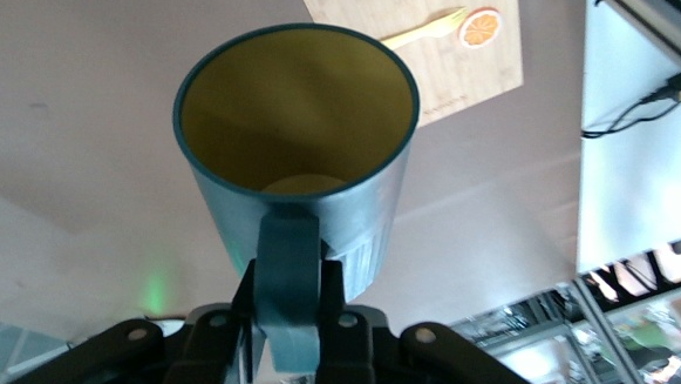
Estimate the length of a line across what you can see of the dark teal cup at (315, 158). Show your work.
True size ≈ 10.0 cm
Endpoints: (260, 30), (369, 282)
Size in pixels = √((369 − 260)² + (282 − 30)²) = 275 px
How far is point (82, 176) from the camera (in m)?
0.656
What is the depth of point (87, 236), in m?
0.762
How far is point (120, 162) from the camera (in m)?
0.651
